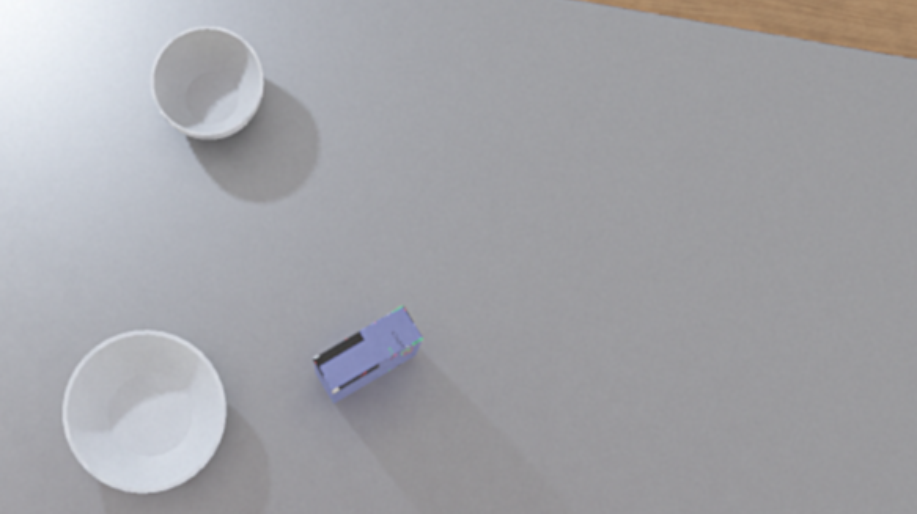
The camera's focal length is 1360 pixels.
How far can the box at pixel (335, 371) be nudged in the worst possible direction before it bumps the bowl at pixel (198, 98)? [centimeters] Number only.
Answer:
19
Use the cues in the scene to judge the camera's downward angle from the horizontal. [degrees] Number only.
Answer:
78
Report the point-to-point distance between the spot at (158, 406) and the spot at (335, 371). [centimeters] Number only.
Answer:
17
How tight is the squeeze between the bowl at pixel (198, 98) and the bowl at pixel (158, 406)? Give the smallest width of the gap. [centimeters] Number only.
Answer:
15
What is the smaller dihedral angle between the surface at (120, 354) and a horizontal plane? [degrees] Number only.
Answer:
55
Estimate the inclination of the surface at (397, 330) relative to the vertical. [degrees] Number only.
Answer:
90
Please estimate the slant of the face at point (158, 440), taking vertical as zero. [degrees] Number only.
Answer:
90
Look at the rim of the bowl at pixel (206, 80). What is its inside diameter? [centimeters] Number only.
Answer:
8
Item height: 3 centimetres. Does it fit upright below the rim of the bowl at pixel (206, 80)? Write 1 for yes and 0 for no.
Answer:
1
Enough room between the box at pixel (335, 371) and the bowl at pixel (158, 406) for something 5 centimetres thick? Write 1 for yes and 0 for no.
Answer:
1
